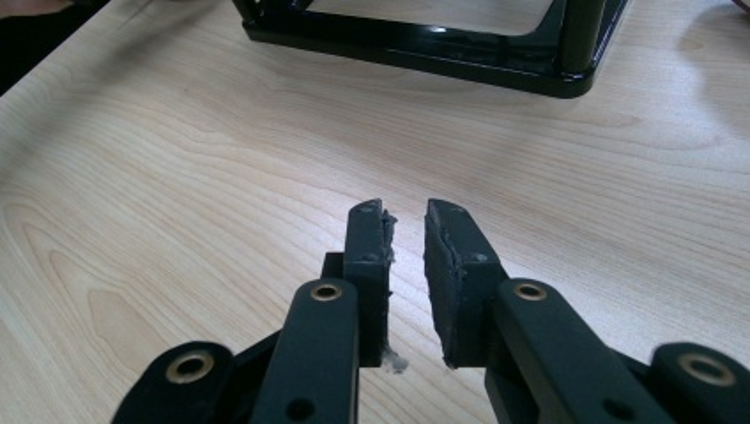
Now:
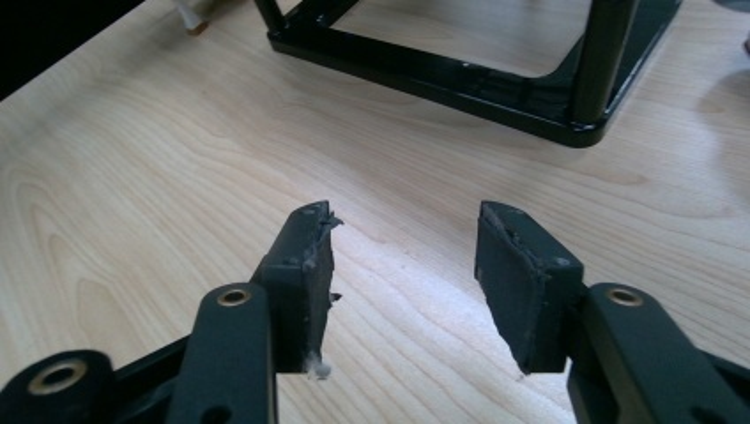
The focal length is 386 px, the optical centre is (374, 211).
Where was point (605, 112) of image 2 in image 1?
[593, 60]
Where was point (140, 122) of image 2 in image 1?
[124, 128]
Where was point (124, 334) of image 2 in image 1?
[146, 337]
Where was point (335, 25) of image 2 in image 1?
[311, 7]
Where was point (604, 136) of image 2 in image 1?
[593, 84]
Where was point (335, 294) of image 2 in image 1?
hidden
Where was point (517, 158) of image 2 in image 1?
[512, 115]
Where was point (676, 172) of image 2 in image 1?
[666, 109]
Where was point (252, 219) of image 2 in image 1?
[257, 208]
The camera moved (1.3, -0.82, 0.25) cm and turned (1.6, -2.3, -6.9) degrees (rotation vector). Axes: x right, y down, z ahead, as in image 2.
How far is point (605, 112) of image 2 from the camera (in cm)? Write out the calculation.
Match in image 1: (593, 60)
Lens distortion: small
Without the rotation = (593, 60) rotated by (-1.6, 2.3, 6.9) degrees = (628, 97)
Parallax in x = 628 - 605 = 23 px
Pixels from centre = 628 - 374 = 254 px
Depth = (focal length * move right - pixels from centre * move ahead) / parallax = (386 * 1.3 - 254 * 0.25) / 23 = (501.8 - 63.5) / 23 = 438.3 / 23 = 19.1 cm
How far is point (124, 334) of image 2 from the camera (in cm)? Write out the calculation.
Match in image 1: (146, 337)
Lens distortion: small
Without the rotation = (146, 337) rotated by (-1.6, 2.3, 6.9) degrees = (151, 319)
Parallax in x = 151 - 124 = 27 px
Pixels from centre = 151 - 374 = -223 px
Depth = (focal length * move right - pixels from centre * move ahead) / parallax = (386 * 1.3 - (-223) * 0.25) / 27 = (501.8 - (-55.75)) / 27 = 557.55 / 27 = 20.6 cm
